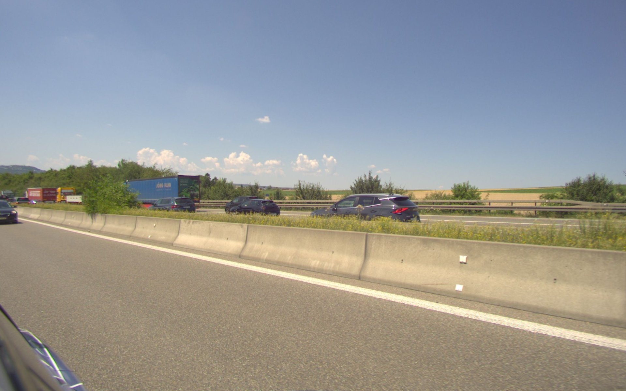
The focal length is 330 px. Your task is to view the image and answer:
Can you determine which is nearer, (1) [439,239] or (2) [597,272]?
(2) [597,272]

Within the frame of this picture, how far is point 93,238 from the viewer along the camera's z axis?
12697 millimetres

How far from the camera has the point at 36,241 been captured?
1173cm

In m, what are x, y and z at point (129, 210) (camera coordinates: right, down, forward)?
(-7.89, 0.72, 14.40)

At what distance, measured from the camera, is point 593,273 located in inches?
152

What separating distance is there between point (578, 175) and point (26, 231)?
108 feet

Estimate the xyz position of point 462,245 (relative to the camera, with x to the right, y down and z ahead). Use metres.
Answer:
(2.30, 0.75, 4.86)

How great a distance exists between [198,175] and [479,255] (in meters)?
35.1

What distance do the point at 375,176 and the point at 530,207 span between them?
14.5 meters

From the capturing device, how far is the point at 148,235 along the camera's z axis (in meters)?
11.5

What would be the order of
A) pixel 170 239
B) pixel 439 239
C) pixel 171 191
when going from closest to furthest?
pixel 439 239 < pixel 170 239 < pixel 171 191

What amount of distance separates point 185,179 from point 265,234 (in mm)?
30176

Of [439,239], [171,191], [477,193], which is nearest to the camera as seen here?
[439,239]

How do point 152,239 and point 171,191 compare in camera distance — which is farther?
point 171,191

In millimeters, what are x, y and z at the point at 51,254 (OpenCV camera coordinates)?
(-7091, 1609, 8968)

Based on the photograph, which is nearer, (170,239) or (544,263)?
(544,263)

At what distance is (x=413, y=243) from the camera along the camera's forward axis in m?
5.34

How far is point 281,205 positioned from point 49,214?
16.3 metres

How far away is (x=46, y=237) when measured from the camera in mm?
13051

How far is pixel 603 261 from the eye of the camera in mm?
3865

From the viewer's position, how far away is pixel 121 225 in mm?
13664

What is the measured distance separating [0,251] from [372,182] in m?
27.9

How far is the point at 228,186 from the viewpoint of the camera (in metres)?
49.3
